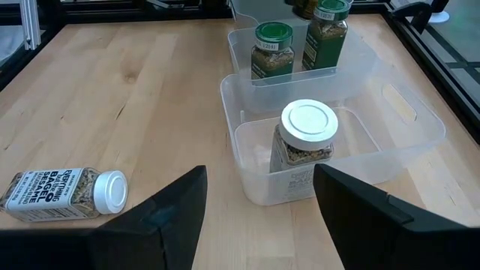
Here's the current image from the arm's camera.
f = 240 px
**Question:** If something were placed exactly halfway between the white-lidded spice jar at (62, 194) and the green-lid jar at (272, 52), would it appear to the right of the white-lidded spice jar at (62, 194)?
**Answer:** Yes

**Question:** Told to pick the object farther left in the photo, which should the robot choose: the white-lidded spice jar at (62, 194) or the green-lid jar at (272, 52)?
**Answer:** The white-lidded spice jar

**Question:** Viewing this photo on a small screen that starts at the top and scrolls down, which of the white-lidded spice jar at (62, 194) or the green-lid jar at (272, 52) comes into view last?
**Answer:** The white-lidded spice jar

